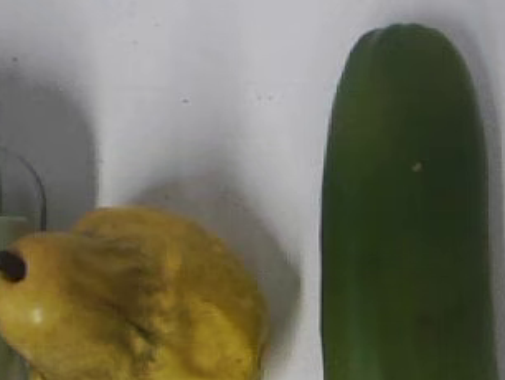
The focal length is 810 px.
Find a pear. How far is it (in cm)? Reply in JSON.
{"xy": [132, 334], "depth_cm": 19.8}
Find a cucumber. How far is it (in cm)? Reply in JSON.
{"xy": [403, 334], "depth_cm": 20.1}
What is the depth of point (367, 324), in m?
0.20
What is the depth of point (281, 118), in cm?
25.4
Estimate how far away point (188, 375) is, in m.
0.21
